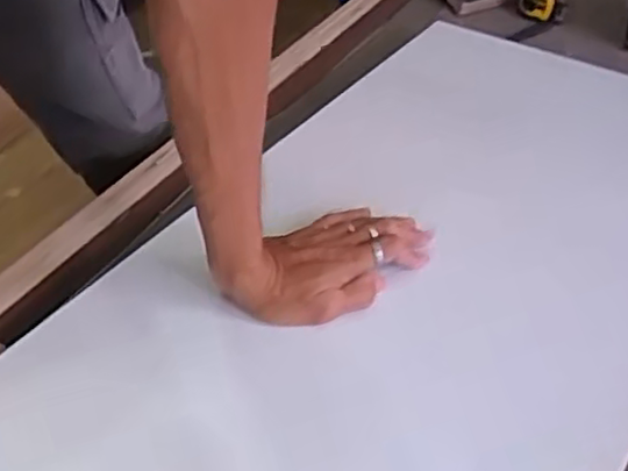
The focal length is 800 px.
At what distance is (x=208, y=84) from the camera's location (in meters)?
0.46

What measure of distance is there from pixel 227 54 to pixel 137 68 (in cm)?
33.0

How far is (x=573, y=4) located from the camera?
1.24 metres

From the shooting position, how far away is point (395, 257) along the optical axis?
0.62 m

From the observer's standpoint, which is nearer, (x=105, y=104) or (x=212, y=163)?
(x=212, y=163)

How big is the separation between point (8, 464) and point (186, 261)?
0.682 ft

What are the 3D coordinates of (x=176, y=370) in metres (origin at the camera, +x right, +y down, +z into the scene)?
(-0.100, 0.098, 0.579)

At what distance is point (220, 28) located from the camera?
43.7 cm

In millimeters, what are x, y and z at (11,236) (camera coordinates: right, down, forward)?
(-546, 2, 1438)

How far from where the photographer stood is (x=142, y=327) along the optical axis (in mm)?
606

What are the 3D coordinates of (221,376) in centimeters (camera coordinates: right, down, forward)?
(-6.8, 10.3, 58.4)

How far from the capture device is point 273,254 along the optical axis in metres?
0.62

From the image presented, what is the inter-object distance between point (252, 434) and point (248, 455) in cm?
1.8

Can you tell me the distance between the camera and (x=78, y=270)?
691 mm

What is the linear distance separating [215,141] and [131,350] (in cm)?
19.1

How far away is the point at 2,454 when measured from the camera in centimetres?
54.1

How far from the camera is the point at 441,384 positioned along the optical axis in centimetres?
87.3

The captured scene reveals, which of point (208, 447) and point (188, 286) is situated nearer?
point (208, 447)

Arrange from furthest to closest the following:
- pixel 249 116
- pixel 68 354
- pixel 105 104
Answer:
pixel 105 104
pixel 68 354
pixel 249 116

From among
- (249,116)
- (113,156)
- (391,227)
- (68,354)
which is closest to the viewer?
(249,116)

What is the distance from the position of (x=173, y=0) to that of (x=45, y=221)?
1129mm

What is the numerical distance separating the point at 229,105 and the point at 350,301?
0.19m

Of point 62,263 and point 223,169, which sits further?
point 62,263
